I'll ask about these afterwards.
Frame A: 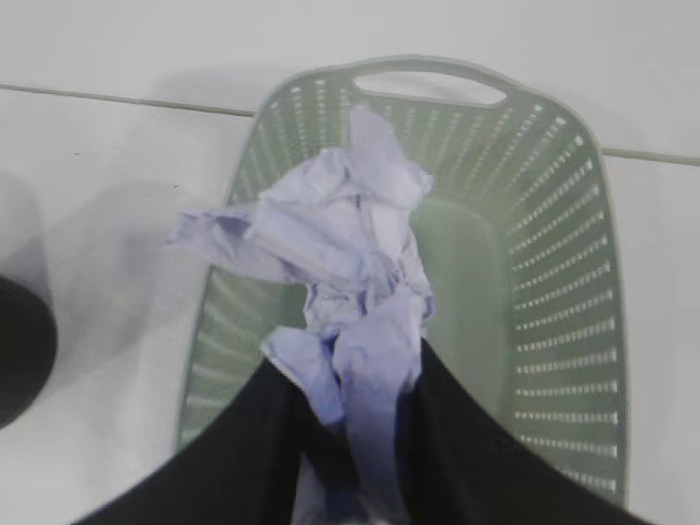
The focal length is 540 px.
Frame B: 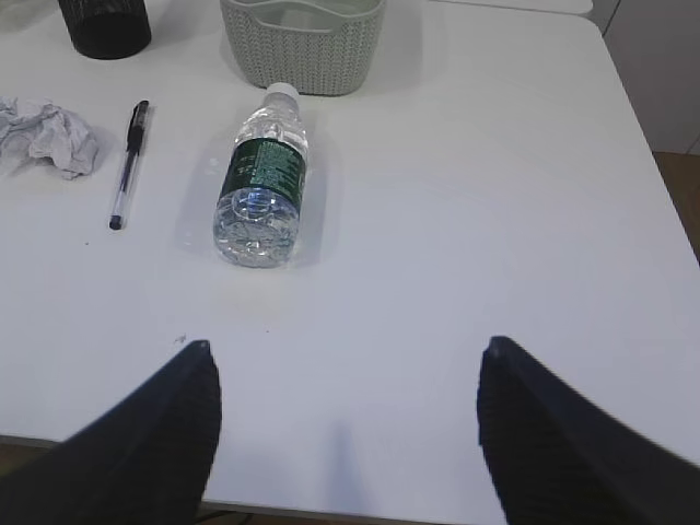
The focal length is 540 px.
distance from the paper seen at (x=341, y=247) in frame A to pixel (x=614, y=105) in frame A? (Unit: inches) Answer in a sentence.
The 3D distance between the paper seen at (x=341, y=247) in frame A and pixel (x=614, y=105) in frame A comes to 11.8 in.

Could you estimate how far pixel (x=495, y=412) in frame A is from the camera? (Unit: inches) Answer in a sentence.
Pixel (x=495, y=412) in frame A appears at a camera distance of 10.6 in.

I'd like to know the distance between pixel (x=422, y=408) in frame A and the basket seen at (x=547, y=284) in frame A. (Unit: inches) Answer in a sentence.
A straight line from pixel (x=422, y=408) in frame A to the basket seen at (x=547, y=284) in frame A would be 7.4 in long.

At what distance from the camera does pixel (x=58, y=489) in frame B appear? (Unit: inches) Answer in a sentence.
Pixel (x=58, y=489) in frame B is at a depth of 2.6 in.

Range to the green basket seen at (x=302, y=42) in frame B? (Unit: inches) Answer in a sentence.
The z-distance from the camera to the green basket seen at (x=302, y=42) in frame B is 18.8 in.

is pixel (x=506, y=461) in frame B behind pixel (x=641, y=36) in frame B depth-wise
Nope

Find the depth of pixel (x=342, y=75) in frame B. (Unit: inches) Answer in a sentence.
The range from the camera to pixel (x=342, y=75) in frame B is 20.2 in.

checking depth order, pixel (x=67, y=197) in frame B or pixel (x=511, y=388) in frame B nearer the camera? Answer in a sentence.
Looking at pixel (x=67, y=197) in frame B and pixel (x=511, y=388) in frame B, what sits nearer the lens is pixel (x=511, y=388) in frame B.

